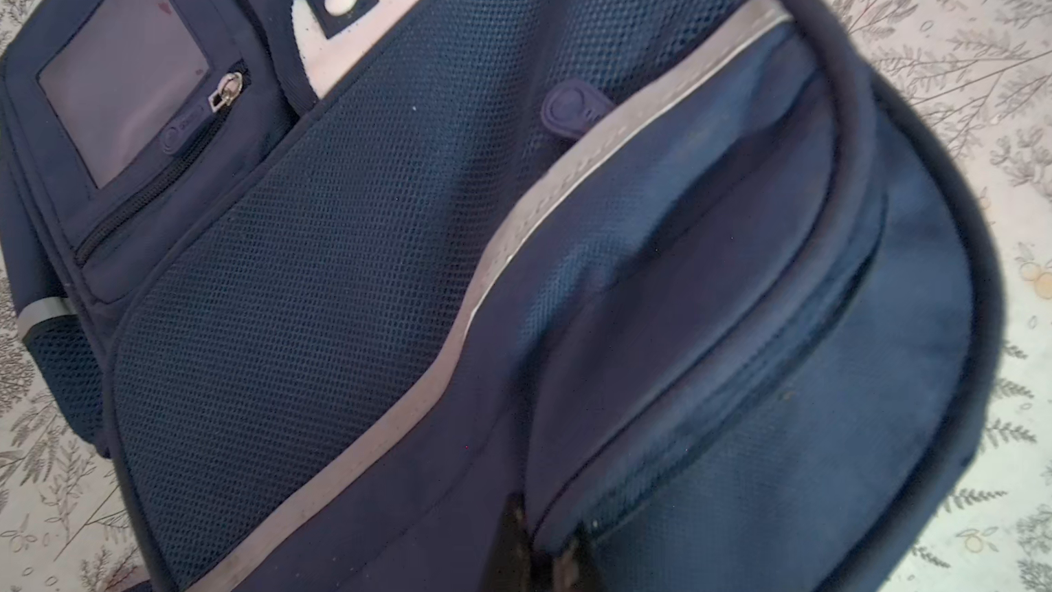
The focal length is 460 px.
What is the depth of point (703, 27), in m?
0.102
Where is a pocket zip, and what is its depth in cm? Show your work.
Position in the image: (188, 133)
Endpoints: (82, 265), (243, 66)
Span in pixels = √((243 − 82)² + (265 − 66)²) = 256 px
Actual span ≈ 11.1 cm
Distance from the camera = focal length × actual span / span in pixels = 460 × 11.1 / 256 = 19.9 cm
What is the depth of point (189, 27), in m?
0.207
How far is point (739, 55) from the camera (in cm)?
9.2
